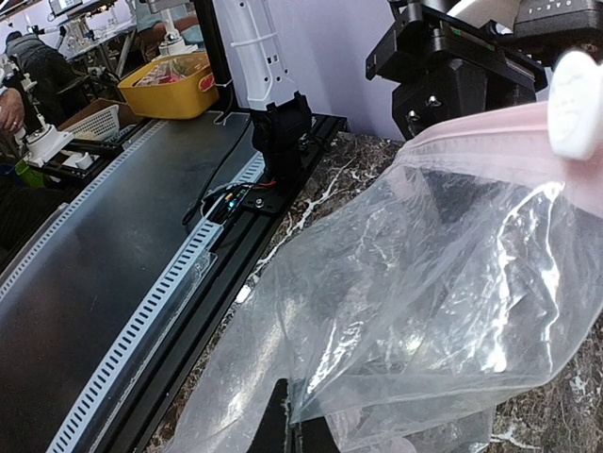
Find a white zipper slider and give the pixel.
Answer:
(575, 105)

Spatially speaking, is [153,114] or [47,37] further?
[47,37]

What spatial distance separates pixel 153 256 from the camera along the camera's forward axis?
47.6 centimetres

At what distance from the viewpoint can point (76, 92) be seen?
7.214 ft

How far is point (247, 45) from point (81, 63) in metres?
3.213

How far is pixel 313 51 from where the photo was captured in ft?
1.950

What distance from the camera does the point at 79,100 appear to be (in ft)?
7.417

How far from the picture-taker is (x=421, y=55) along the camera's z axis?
0.449 ft

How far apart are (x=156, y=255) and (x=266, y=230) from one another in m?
0.178

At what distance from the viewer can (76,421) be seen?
30.2 centimetres

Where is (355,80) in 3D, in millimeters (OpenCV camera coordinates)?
(127, -294, 597)

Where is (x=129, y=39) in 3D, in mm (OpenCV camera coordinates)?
(-1817, -2090, 2862)

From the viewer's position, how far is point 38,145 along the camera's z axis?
73.0 centimetres

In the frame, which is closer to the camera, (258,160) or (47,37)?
(258,160)

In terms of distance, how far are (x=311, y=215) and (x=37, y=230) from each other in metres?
0.613

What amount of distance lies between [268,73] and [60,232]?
0.524 metres

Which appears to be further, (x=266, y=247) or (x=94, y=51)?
(x=94, y=51)

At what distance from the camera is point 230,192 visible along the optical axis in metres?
0.545
